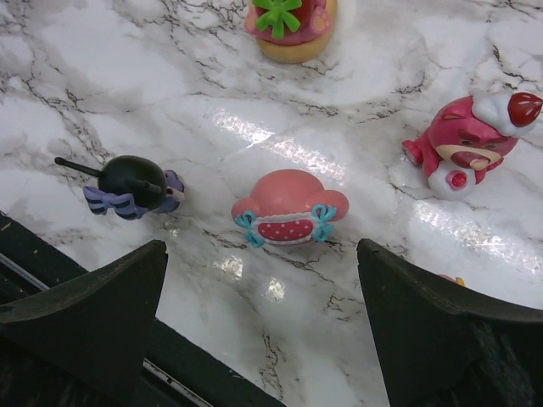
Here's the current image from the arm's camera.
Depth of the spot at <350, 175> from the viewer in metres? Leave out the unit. 0.202
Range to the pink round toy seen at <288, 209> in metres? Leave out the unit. 0.152
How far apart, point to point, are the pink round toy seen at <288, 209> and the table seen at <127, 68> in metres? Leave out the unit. 0.171
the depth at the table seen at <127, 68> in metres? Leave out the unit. 0.236
